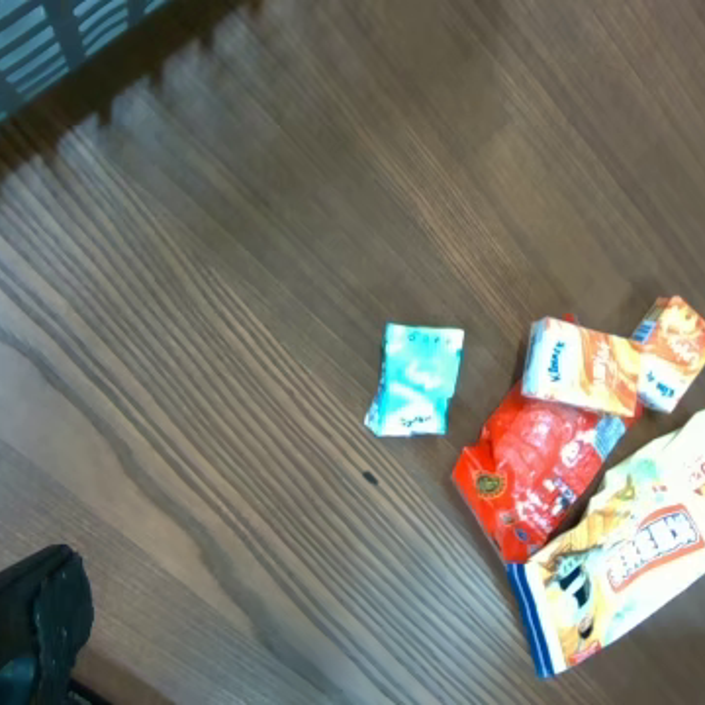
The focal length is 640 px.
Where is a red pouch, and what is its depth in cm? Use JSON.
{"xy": [525, 470], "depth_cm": 43.0}
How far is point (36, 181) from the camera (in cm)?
34.7
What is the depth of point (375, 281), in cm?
41.7
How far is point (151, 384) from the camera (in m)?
0.380
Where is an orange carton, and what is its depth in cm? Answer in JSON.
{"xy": [676, 339], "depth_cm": 46.8}
